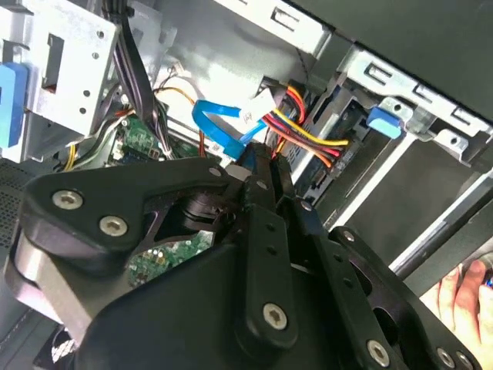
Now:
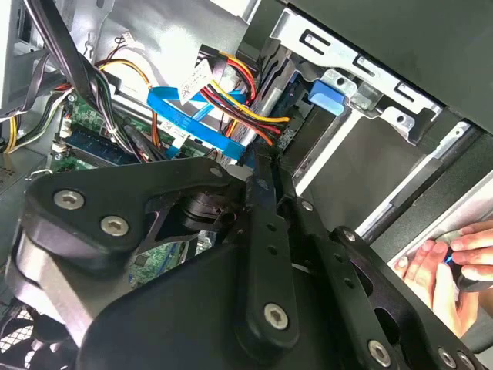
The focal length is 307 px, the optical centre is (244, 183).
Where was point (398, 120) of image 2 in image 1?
[452, 142]
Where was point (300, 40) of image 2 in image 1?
[365, 73]
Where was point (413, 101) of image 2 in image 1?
[469, 124]
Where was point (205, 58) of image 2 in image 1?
[267, 88]
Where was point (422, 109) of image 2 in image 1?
[478, 132]
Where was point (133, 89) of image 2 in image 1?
[182, 115]
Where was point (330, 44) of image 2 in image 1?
[391, 75]
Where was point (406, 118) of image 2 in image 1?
[460, 140]
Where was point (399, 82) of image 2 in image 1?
[456, 107]
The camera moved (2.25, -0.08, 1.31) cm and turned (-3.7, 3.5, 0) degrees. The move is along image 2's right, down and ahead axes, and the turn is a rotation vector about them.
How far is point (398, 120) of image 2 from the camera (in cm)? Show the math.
Match in image 1: (452, 142)
Lens distortion: small
Corrected for the turn = (452, 142) rotated by (3.7, -3.5, 0) degrees = (428, 124)
Disparity in x = 428 - 398 = 30 px
Pixels from centre = 428 - 244 = 184 px
Depth = (focal length * move right - pixels from centre * move ahead) / disparity = (307 * 2.25 - 184 * 1.31) / 30 = (690.75 - 241.04) / 30 = 449.71 / 30 = 15.0 cm
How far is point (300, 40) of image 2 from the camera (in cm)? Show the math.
Match in image 1: (365, 73)
Lens distortion: small
Corrected for the turn = (365, 73) rotated by (3.7, -3.5, 0) degrees = (347, 53)
Disparity in x = 347 - 300 = 47 px
Pixels from centre = 347 - 244 = 103 px
Depth = (focal length * move right - pixels from centre * move ahead) / disparity = (307 * 2.25 - 103 * 1.31) / 47 = (690.75 - 134.93) / 47 = 555.82 / 47 = 11.8 cm
